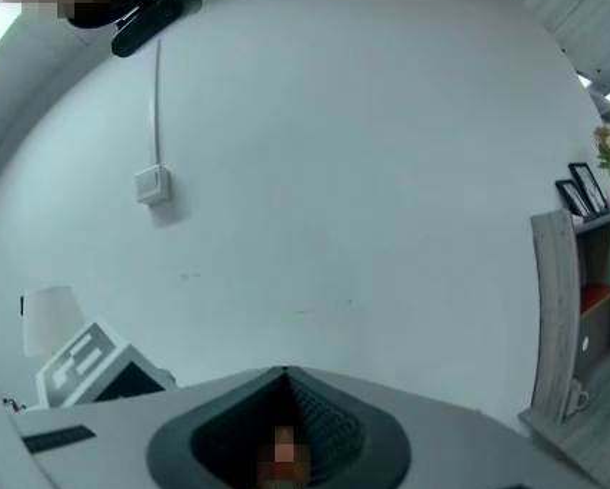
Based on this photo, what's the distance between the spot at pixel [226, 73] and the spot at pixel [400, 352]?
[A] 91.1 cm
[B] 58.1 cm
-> A
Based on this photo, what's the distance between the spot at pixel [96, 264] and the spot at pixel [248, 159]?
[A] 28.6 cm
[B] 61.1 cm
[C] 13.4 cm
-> B
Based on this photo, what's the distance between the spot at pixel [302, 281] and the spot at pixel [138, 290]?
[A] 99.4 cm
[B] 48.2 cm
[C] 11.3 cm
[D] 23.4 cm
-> B
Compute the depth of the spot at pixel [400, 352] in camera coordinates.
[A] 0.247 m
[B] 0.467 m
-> B
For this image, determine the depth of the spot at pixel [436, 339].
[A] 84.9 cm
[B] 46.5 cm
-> B
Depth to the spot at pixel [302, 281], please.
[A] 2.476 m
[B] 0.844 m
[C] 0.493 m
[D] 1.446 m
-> C
